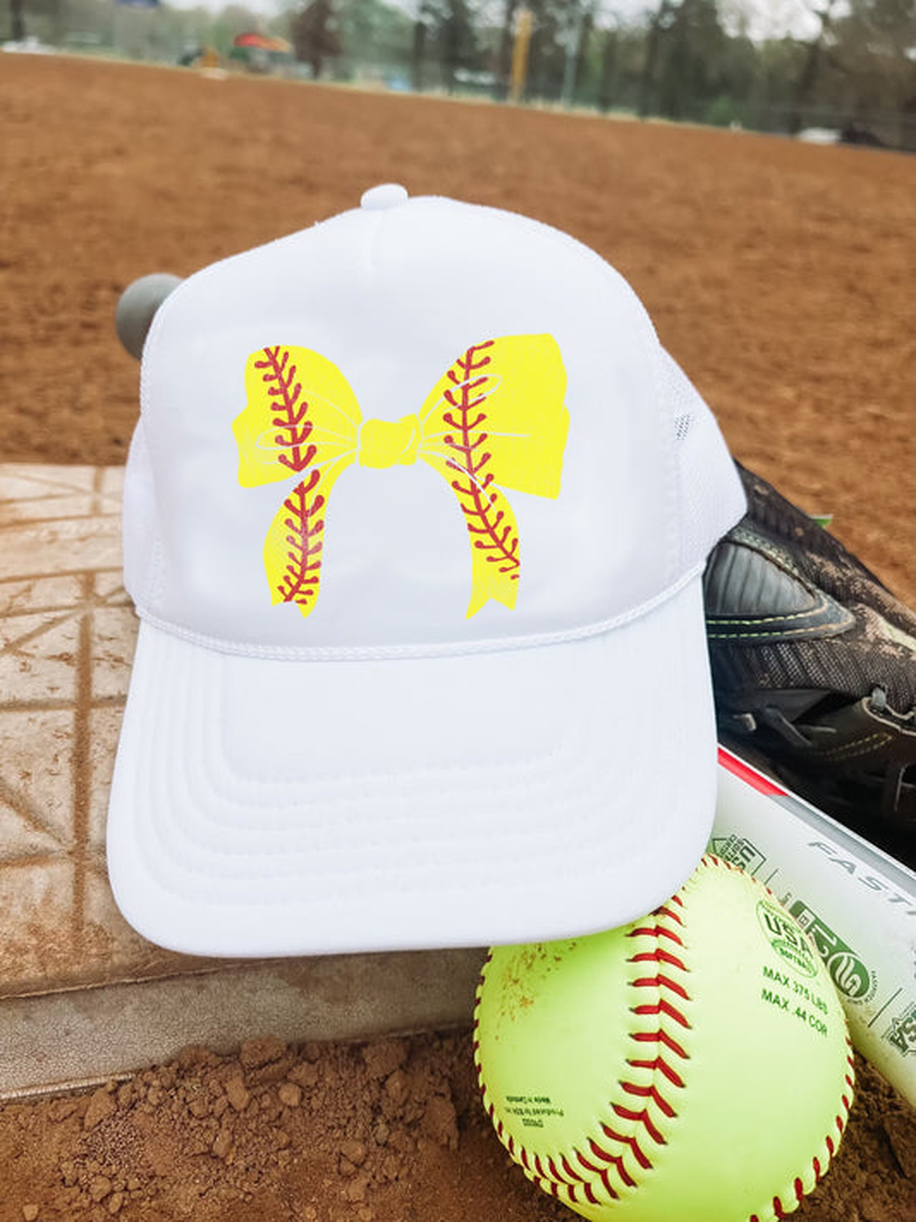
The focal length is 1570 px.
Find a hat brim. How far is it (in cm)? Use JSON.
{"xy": [413, 793], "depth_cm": 42.1}
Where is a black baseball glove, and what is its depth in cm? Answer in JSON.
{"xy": [815, 669], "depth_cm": 54.6}
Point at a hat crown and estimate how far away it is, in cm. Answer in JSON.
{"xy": [404, 439], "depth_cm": 45.8}
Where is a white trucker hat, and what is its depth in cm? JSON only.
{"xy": [413, 597], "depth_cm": 44.7}
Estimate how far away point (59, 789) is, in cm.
55.1
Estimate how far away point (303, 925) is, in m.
0.406
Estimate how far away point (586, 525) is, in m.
0.458
